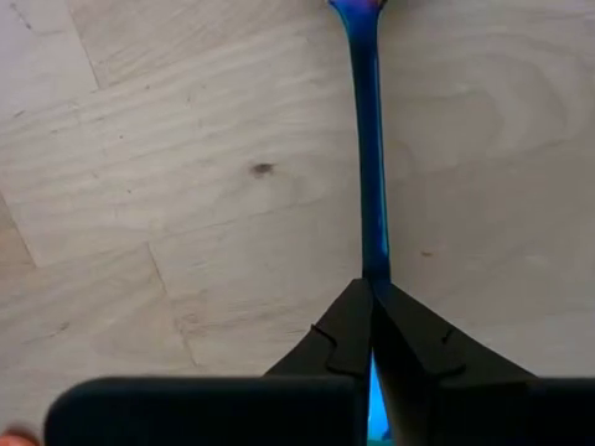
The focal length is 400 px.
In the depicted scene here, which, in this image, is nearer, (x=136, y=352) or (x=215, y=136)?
(x=215, y=136)

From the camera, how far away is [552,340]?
108 mm

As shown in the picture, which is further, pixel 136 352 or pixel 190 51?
pixel 136 352

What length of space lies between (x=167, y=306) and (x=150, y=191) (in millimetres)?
40

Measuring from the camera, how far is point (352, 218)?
0.372ft

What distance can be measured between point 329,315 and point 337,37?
0.069 m

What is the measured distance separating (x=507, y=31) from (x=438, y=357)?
78 mm

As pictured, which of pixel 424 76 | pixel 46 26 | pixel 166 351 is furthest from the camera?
pixel 166 351

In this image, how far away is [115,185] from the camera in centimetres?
13.0

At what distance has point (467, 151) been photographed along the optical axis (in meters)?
0.100

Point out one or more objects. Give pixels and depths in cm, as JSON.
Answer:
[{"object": "blue handle", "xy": [367, 148], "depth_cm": 10.7}]

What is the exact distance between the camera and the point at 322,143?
110 millimetres

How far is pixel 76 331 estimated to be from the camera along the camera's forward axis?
15.2 cm

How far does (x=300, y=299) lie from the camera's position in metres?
0.125

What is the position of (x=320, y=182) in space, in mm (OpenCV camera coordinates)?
(7, -11, 113)

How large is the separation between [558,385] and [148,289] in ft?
0.422

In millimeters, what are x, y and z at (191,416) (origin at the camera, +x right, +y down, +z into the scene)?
(-9, 17, 36)

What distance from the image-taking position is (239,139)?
0.116 meters
